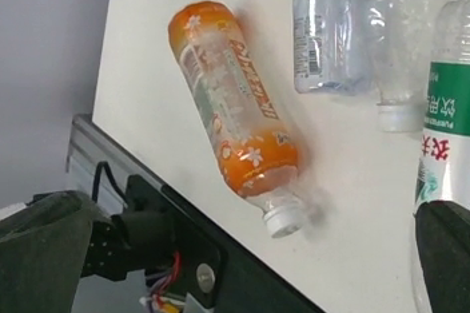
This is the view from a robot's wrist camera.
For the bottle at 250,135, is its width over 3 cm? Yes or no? yes
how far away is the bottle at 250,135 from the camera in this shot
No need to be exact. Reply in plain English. The camera sees the bottle at 250,135 at a depth of 46 cm.
